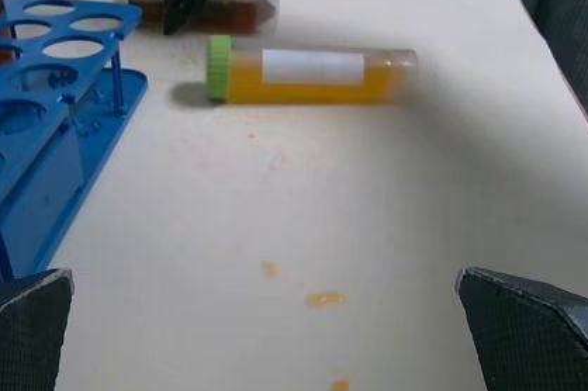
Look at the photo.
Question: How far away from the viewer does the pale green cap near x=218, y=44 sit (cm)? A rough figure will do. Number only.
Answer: 30

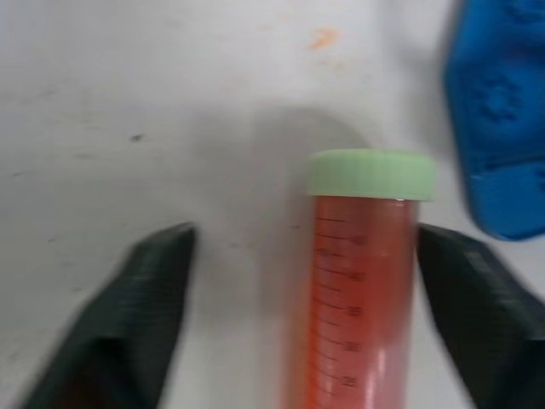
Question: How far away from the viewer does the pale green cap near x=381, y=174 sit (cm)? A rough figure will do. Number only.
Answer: 9

